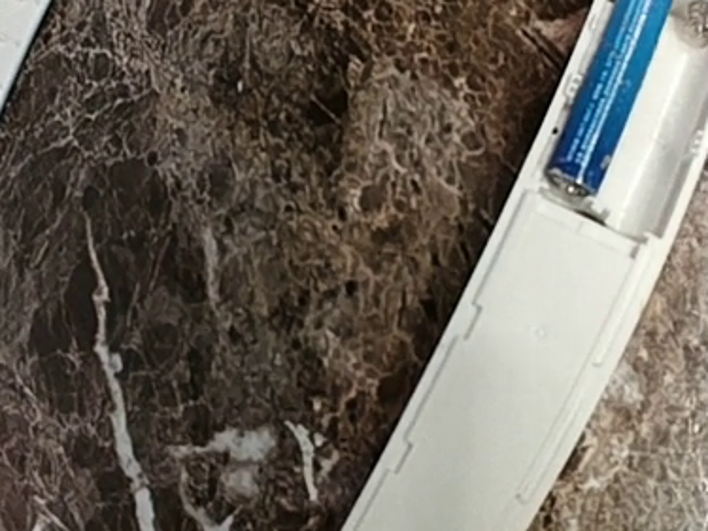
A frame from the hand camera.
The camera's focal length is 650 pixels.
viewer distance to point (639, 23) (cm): 10
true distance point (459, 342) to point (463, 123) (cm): 5
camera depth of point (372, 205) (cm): 14
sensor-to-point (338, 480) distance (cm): 13
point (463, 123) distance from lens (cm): 13
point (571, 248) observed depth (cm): 10
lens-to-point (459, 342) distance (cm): 11
